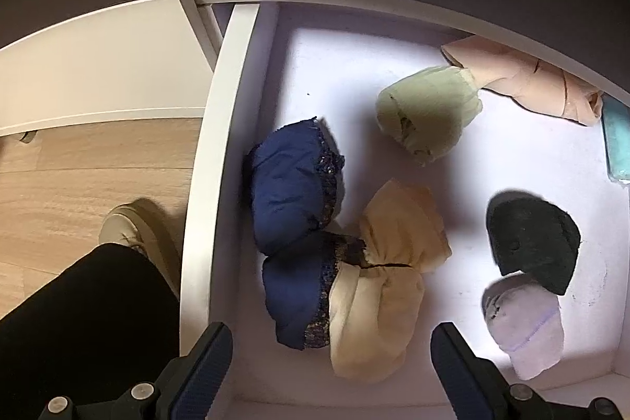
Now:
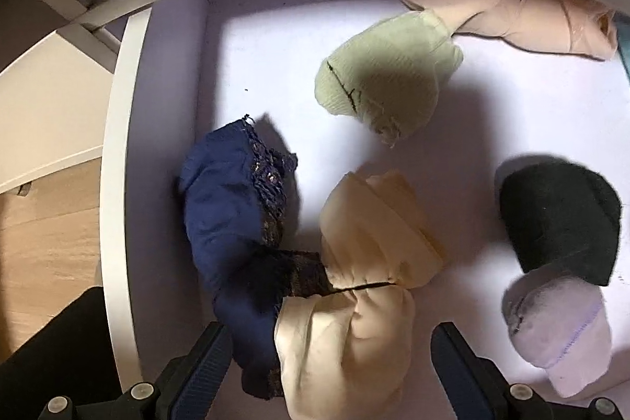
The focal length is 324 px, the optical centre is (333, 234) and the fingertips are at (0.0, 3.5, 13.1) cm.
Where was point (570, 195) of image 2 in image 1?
[543, 224]
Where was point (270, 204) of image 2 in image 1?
[329, 191]
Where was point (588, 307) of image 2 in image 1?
[548, 309]
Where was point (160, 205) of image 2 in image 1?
[234, 175]
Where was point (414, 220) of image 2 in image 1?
[437, 223]
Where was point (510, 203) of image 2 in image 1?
[497, 221]
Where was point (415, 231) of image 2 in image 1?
[436, 231]
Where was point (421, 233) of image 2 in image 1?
[439, 233]
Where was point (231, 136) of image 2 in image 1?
[305, 131]
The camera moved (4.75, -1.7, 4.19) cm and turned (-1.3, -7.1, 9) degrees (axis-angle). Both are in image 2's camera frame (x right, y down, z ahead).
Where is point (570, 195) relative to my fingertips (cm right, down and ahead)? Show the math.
Same point in image 1: (543, 224)
Lens distortion: large, but it has little effect on this depth
With the camera's turn undone = (543, 224) rotated by (1.3, 7.1, -9) degrees = (600, 176)
Parallax in x = 600 - 570 = 30 px
Pixels from centre = 600 - 333 = 267 px
Depth = (focal length * move right - pixels from centre * move ahead) / parallax = (324 * 4.75 - 267 * 4.19) / 30 = (1539 - 1118.73) / 30 = 420.27 / 30 = 14.0 cm
Right of the camera ≈ 12.9 cm
Down from the camera ≈ -2.1 cm
Offset = (right, down, depth) - fingertips = (12.9, -2.1, 14.0) - (0.0, 3.5, 13.1) = (12.9, -5.6, 0.9) cm
Would the fingertips close on that exact spot? no
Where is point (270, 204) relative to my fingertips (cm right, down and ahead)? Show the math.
Same point in image 1: (329, 191)
Lens distortion: small
With the camera's turn undone = (329, 191) rotated by (1.3, 7.1, -9) degrees = (362, 181)
Parallax in x = 362 - 270 = 92 px
Pixels from centre = 362 - 333 = 29 px
Depth = (focal length * move right - pixels from centre * move ahead) / parallax = (324 * 4.75 - 29 * 4.19) / 92 = (1539 - 121.51) / 92 = 1417.49 / 92 = 15.4 cm
Right of the camera = (x - centre x) * depth / focal length = (270 - 333) * 15.4 / 324 = -3.0 cm
Down from the camera = (y - centre y) * depth / focal length = (204 - 234) * 15.4 / 324 = -1.4 cm
Offset = (right, down, depth) - fingertips = (-3.0, -1.4, 15.4) - (0.0, 3.5, 13.1) = (-3.0, -4.9, 2.3) cm
Would the fingertips close on that exact spot? no
